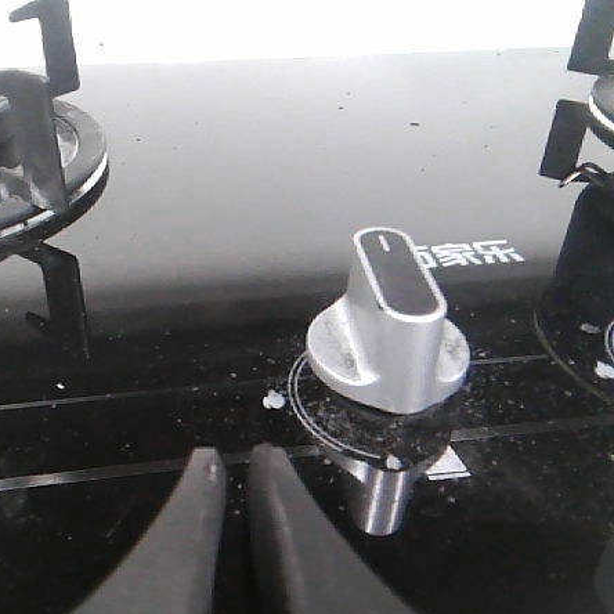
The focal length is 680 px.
Input: Planning a pinch grasp: is the silver stove knob near column 386, row 349 narrower than the 6.4 cm finger gap?
A) Yes
B) No
Output: A
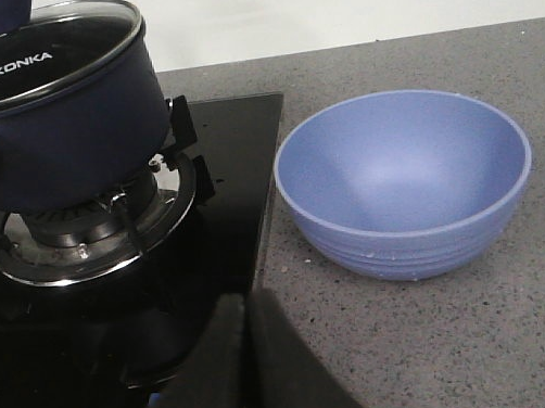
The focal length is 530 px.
Input: Planning a pinch grasp: is the light blue bowl narrower than the 7 cm finger gap?
A) Yes
B) No
Output: B
